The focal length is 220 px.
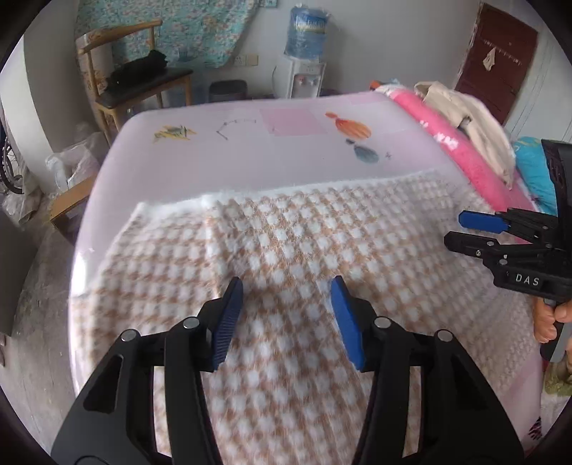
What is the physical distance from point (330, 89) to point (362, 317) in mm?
1950

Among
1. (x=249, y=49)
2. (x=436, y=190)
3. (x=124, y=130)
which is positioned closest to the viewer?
(x=436, y=190)

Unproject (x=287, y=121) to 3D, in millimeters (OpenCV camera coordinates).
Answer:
(-1, -180, 337)

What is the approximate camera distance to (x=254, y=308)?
121 millimetres

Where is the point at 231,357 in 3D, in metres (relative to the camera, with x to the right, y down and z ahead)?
(-0.031, 0.071, 0.103)

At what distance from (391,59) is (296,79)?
42.23 inches

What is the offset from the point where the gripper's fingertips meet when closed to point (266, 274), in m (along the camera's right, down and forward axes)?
(-0.013, -0.006, 0.003)

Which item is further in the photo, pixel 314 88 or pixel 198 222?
pixel 314 88

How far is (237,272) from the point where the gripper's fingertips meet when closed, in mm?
31

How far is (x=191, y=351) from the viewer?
0.061 m

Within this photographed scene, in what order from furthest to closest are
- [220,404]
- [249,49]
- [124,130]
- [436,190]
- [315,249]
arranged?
[249,49] → [124,130] → [436,190] → [315,249] → [220,404]

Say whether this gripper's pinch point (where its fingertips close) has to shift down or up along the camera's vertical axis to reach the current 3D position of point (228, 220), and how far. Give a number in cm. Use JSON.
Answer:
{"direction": "up", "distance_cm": 4.0}

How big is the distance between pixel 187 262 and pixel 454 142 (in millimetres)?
508

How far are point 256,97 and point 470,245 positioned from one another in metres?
1.689

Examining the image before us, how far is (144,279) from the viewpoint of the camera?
122mm

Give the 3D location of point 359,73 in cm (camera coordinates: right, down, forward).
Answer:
(62.0, -134.6, 149.3)

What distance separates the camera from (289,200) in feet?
0.552

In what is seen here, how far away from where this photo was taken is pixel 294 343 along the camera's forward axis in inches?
4.41

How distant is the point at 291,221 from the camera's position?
0.516ft

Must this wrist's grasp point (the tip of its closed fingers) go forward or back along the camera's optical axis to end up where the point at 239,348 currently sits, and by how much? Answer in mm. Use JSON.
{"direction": "back", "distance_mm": 24}

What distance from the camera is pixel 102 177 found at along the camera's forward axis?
220mm

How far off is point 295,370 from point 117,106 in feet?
3.055

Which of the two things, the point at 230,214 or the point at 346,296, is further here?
the point at 230,214

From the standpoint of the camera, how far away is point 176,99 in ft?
3.630

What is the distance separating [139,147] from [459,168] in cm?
54.4

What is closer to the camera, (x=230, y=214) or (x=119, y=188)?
(x=230, y=214)

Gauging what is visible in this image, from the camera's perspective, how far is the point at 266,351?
0.107 m
